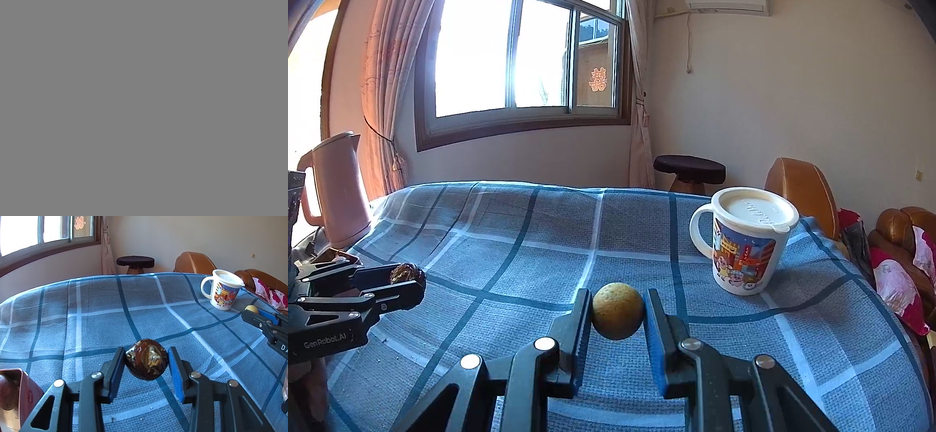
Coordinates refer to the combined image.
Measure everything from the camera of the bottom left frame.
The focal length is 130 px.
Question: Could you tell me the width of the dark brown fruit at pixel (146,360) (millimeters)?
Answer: Around 37 millimeters, I'd say.

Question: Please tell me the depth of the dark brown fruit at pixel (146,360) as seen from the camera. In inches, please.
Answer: 4.1 inches from the camera.

